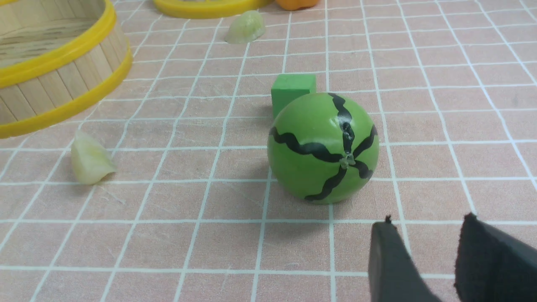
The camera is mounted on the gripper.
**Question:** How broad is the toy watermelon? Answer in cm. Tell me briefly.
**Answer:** Probably around 7.4 centimeters.

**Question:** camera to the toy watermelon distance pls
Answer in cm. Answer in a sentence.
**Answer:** Its depth is about 23.4 centimeters.

